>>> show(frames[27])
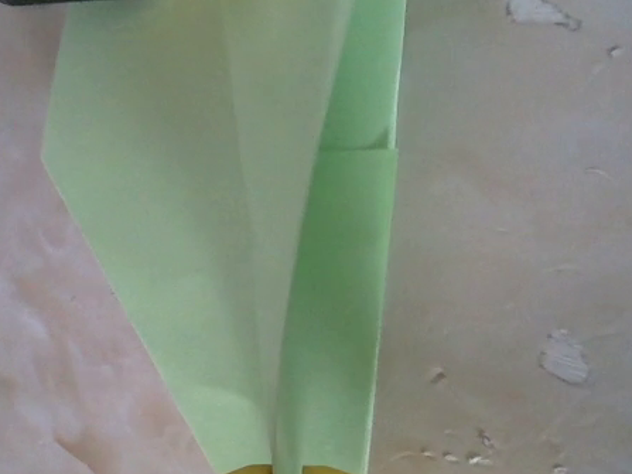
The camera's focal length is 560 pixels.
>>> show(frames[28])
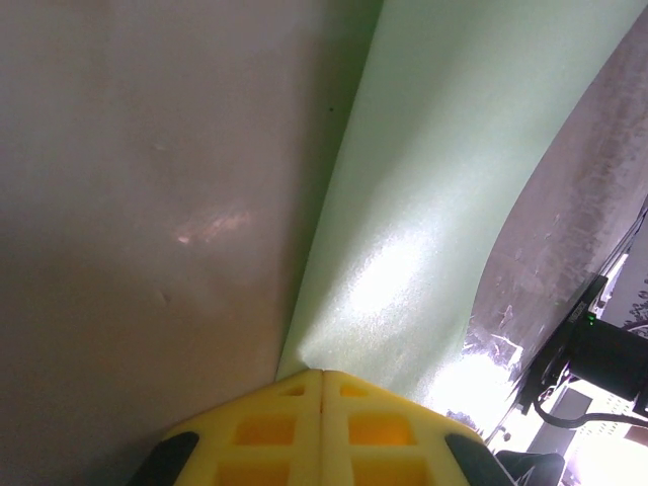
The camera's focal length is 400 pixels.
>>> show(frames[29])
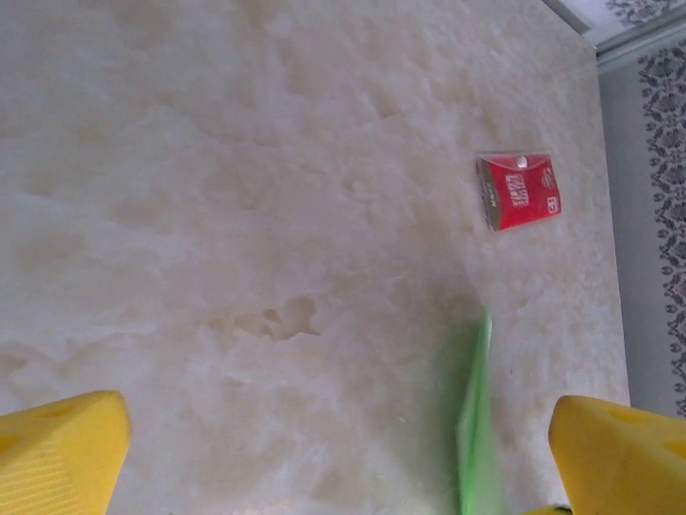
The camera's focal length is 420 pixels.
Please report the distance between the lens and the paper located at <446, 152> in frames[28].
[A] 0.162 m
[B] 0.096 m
[B] 0.096 m
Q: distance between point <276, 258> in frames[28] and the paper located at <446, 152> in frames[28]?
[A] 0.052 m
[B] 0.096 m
[A] 0.052 m
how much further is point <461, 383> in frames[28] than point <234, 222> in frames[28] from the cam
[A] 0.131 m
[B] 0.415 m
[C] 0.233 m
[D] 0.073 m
[A] 0.131 m
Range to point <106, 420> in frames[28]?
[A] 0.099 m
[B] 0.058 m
[B] 0.058 m
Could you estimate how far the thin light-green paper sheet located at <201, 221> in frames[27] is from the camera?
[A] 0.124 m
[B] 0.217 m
[A] 0.124 m
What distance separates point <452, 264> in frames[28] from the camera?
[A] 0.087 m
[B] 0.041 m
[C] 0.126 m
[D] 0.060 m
[C] 0.126 m
